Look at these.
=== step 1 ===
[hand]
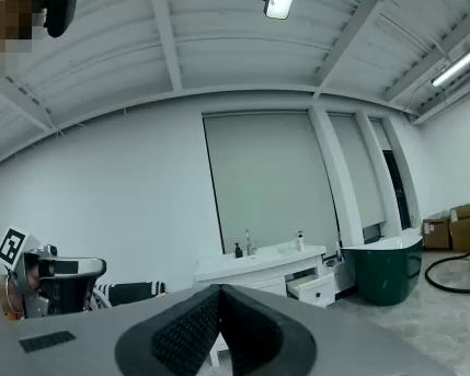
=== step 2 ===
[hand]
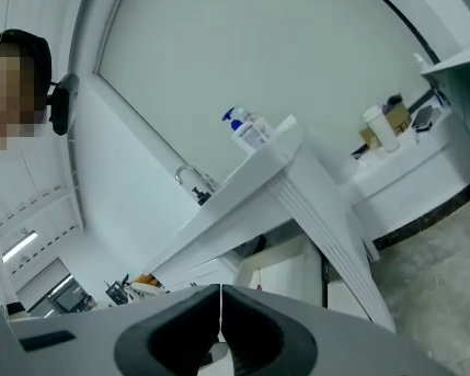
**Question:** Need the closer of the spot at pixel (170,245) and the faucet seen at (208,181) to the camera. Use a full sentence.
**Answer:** The nearer to the camera, of the spot at pixel (170,245) and the faucet seen at (208,181), is the spot at pixel (170,245).

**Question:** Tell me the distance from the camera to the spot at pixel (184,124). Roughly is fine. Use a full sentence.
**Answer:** The spot at pixel (184,124) is at a depth of 4 feet.

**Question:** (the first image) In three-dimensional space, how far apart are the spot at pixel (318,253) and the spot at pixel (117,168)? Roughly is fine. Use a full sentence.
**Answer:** The spot at pixel (318,253) and the spot at pixel (117,168) sit about 8 feet from each other.

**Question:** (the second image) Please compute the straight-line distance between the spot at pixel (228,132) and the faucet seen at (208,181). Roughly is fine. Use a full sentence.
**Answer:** Between the spot at pixel (228,132) and the faucet seen at (208,181), the distance is 1 foot.

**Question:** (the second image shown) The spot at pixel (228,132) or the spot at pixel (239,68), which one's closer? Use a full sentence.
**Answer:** Between the spot at pixel (239,68) and the spot at pixel (228,132), the one that comes first in depth is the spot at pixel (239,68).

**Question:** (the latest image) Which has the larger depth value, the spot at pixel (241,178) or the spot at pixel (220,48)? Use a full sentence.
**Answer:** Depth comparison of the spot at pixel (241,178) and the spot at pixel (220,48): the farther is the spot at pixel (220,48).

